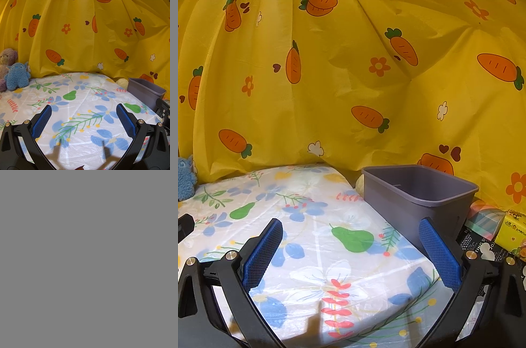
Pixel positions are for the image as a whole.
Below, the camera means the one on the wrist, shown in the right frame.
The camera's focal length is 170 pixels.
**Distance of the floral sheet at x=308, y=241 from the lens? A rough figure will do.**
Around 27cm

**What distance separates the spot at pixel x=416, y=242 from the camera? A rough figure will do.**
Around 25cm

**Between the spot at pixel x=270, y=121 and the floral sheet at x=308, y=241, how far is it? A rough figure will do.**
Around 43cm

